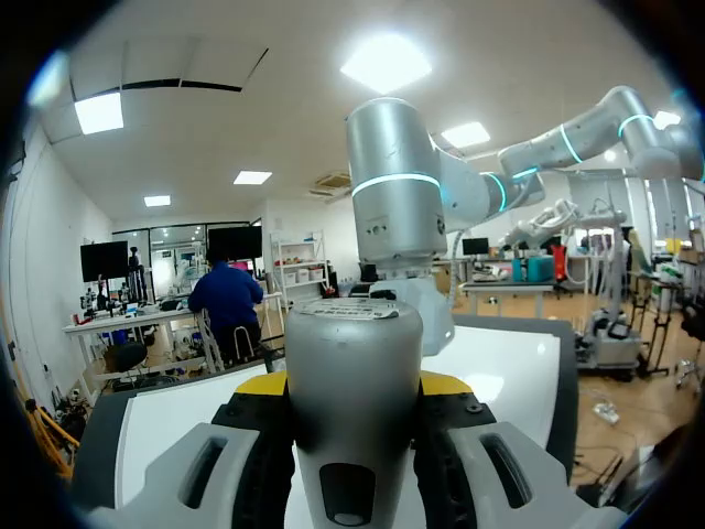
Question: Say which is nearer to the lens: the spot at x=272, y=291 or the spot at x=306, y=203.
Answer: spot at x=272, y=291

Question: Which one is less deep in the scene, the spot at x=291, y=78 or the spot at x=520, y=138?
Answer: spot at x=291, y=78

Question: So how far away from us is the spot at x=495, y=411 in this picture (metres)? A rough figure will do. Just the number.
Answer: 0.3

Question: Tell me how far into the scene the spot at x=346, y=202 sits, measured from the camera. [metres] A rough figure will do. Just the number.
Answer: 5.8

